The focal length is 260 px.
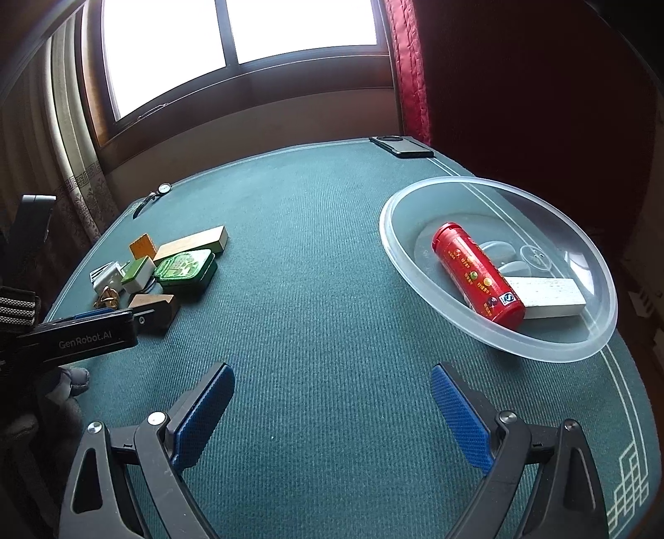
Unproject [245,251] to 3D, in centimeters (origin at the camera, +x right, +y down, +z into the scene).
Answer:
(-8.7, -4.1, 24.0)

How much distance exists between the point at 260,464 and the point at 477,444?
109 mm

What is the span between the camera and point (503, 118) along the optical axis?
39.4 centimetres

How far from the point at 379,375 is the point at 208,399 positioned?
0.095m

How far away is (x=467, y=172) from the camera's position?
0.344 metres

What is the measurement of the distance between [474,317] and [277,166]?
431 millimetres

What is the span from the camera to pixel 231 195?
13.99 inches

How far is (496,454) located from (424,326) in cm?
11.3

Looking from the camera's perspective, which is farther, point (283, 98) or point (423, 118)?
point (283, 98)

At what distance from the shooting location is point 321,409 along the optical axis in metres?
0.132

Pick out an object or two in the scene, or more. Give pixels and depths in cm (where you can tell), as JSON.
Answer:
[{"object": "whitish rectangular block", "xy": [548, 297], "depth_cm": 14.2}, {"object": "clear round plastic bowl", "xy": [540, 350]}, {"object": "red cylindrical can", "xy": [477, 276], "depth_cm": 14.4}]

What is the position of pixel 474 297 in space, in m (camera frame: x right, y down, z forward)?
(0.088, 0.003, 0.144)

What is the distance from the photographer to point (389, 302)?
17.8 centimetres

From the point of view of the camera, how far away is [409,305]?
0.572ft

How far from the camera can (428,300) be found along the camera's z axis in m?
0.134

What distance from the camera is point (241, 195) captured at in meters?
0.345

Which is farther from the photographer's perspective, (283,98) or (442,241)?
(283,98)
